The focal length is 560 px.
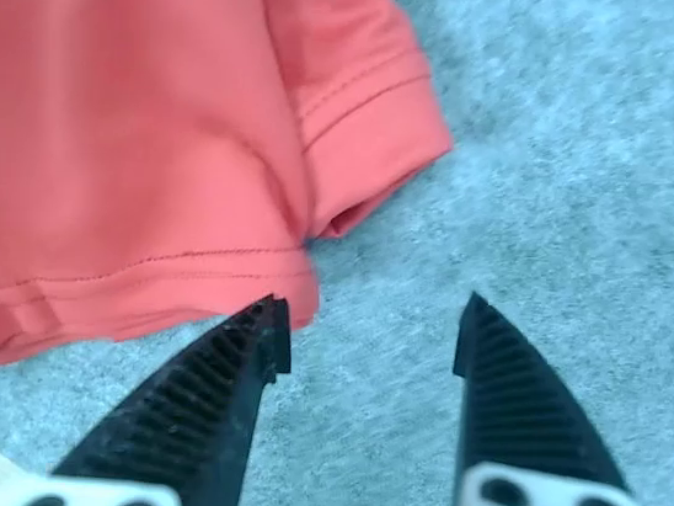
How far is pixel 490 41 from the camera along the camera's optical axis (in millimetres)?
156

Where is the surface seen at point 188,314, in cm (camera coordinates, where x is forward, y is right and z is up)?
(18.0, -4.8, -2.0)

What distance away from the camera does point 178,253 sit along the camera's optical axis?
0.552 ft

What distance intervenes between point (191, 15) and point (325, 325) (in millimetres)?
110

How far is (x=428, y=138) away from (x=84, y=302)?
0.390ft

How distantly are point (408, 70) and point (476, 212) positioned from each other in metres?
0.06

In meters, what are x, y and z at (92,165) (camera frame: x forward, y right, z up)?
(0.160, -0.071, 0.025)

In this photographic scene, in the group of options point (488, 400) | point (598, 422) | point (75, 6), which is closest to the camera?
point (488, 400)

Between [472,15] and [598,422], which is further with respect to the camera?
[598,422]

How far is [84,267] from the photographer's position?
0.570 feet

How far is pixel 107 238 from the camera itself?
0.557ft

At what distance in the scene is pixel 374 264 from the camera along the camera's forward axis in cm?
18.9

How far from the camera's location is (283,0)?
141mm

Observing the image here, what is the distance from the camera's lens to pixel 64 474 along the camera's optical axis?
0.08 meters

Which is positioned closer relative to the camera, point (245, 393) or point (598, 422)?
point (245, 393)

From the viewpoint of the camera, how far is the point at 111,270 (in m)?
0.17

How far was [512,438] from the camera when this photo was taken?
8.9 centimetres

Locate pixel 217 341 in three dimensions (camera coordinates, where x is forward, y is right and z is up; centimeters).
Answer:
(11.4, -2.4, -1.8)

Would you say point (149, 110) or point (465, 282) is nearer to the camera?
point (149, 110)

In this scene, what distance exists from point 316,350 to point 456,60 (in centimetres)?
10.9

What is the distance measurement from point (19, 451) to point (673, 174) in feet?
0.85

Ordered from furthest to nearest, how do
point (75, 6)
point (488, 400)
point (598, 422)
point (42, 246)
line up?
1. point (598, 422)
2. point (42, 246)
3. point (75, 6)
4. point (488, 400)

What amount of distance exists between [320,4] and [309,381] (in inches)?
5.19
